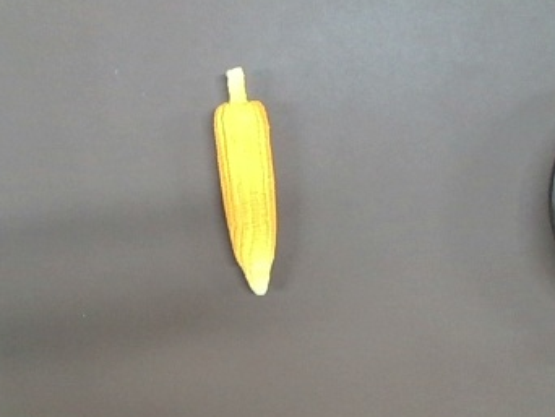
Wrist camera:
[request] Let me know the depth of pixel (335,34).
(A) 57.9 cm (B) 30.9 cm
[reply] A
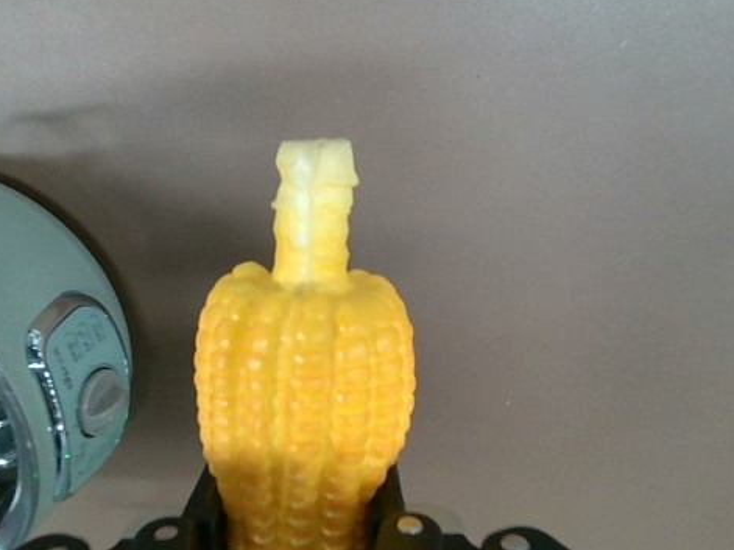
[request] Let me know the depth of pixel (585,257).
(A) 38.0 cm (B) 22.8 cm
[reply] A
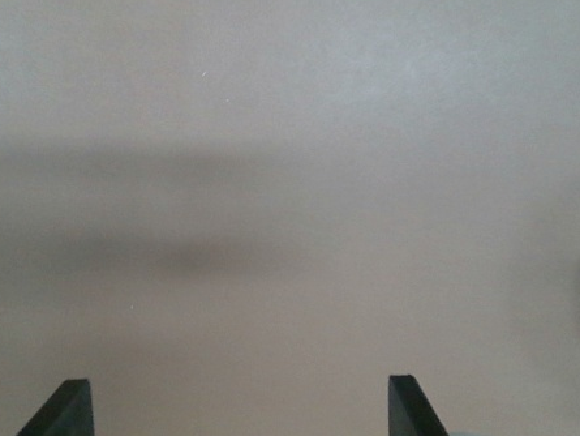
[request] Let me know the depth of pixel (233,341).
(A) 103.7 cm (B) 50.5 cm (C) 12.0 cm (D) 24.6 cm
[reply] B
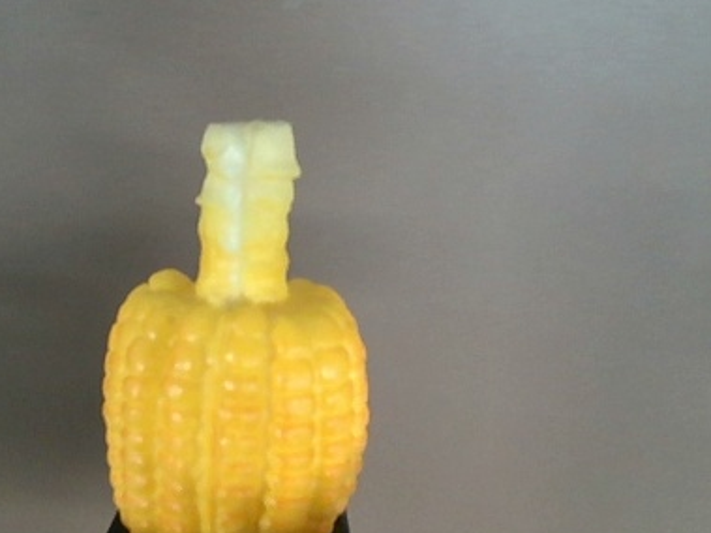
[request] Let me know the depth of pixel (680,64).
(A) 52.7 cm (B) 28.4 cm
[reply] B
